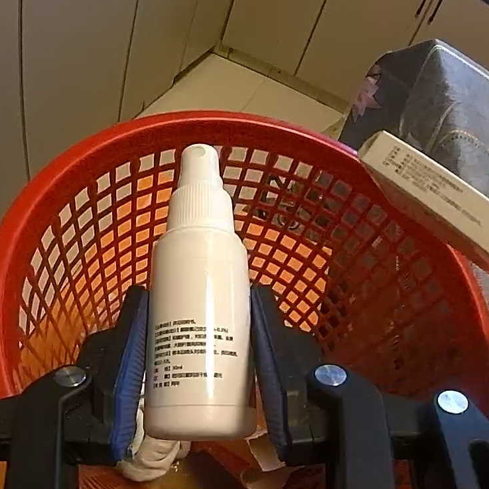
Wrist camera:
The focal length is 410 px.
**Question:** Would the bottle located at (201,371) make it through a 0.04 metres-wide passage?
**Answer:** yes

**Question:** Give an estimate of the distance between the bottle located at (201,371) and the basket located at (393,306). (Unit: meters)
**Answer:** 0.142

